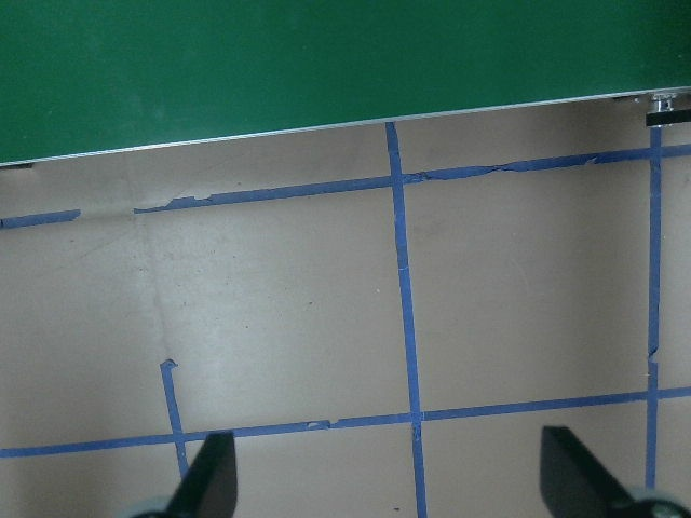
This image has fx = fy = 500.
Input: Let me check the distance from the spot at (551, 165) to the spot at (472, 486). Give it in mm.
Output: 336 mm
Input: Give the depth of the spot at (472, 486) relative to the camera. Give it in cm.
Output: 52.3 cm
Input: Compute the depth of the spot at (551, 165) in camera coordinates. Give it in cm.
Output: 46.1 cm
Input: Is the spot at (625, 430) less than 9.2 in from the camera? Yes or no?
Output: no
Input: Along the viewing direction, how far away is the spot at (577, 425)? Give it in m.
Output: 0.509 m
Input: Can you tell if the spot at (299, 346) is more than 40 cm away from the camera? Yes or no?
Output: yes
